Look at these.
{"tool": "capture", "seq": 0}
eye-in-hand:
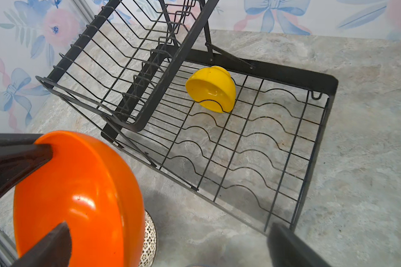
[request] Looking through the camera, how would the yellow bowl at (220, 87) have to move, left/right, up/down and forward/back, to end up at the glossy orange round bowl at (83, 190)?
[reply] 6.4 inches to the left, 4.1 inches down, 9.1 inches back.
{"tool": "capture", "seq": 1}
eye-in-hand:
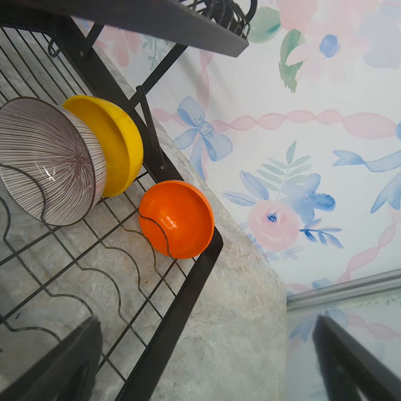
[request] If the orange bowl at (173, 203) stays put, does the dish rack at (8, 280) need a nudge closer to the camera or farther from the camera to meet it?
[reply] Farther.
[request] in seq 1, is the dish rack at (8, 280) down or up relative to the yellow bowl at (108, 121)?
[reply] Down.
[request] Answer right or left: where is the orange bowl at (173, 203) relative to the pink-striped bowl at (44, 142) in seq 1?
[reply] Right.
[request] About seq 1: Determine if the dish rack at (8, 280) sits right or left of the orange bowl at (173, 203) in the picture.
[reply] Left.
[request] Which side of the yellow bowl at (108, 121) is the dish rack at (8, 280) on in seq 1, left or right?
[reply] Left.
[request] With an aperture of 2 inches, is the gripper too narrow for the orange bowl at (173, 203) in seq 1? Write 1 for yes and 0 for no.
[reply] 1
